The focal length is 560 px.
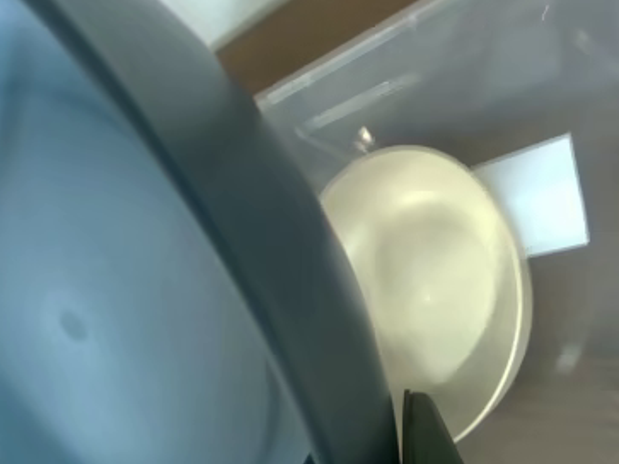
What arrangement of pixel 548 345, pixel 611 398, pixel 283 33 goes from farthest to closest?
pixel 283 33 > pixel 548 345 > pixel 611 398

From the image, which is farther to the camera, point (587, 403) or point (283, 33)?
point (283, 33)

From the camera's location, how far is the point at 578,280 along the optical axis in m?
0.323

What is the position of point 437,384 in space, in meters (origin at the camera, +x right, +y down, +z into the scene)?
(0.086, 0.102, 0.362)

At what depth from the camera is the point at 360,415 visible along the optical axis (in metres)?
0.075

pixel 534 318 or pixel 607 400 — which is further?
pixel 534 318

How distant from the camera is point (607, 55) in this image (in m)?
0.288

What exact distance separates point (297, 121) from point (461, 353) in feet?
0.630

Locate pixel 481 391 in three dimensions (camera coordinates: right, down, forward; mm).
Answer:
(106, 98, 332)

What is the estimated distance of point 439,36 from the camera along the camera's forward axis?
271 millimetres

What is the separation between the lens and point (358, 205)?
0.421m

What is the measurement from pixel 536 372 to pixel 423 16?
0.225 m

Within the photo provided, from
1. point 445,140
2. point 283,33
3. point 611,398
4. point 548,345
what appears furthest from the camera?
point 283,33

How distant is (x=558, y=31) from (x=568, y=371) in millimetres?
197

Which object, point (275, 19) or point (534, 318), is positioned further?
point (275, 19)

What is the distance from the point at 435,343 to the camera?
0.373 m

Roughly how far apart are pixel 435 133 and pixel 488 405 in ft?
0.635

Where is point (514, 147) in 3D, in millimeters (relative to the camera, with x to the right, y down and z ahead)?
(141, -58, 367)

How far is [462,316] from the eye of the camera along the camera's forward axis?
361mm

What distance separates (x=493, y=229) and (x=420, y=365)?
4.24 inches

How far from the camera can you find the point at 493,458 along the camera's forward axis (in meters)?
0.353

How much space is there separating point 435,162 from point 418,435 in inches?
11.71

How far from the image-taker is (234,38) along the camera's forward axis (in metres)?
0.680
